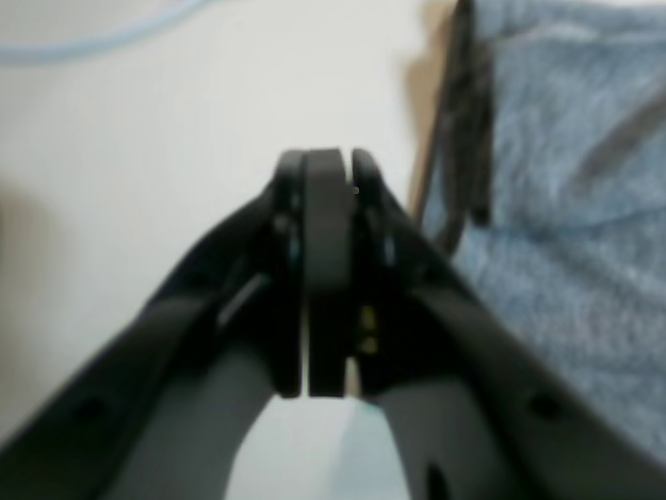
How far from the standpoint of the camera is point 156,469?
0.06m

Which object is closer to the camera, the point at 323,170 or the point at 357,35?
the point at 323,170

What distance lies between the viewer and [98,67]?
250 millimetres

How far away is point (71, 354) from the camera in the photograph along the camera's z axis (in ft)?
0.76

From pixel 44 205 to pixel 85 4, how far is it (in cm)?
9.4

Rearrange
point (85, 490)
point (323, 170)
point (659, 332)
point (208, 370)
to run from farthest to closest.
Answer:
point (659, 332)
point (323, 170)
point (208, 370)
point (85, 490)

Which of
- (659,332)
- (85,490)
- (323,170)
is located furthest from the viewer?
(659,332)

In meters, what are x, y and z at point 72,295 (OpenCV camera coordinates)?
(-0.106, 0.018, 0.234)

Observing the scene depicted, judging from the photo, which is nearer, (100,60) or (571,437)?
(571,437)

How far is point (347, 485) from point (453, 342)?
0.16 meters

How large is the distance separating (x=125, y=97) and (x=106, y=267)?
0.244ft

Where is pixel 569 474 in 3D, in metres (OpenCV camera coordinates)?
(0.022, 0.021, 0.055)

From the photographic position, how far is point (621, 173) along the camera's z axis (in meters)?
0.23

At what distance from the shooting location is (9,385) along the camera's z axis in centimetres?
22.9

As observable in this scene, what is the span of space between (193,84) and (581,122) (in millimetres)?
162

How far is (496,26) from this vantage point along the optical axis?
0.24 meters

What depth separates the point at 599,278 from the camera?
0.732 feet

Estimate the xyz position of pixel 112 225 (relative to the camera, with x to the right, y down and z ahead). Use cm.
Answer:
(-9.2, -1.0, 23.8)

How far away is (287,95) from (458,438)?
19.7 centimetres

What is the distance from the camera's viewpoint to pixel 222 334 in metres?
0.08

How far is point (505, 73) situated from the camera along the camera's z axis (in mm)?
231

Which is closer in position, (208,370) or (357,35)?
(208,370)

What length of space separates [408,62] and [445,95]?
0.02 metres
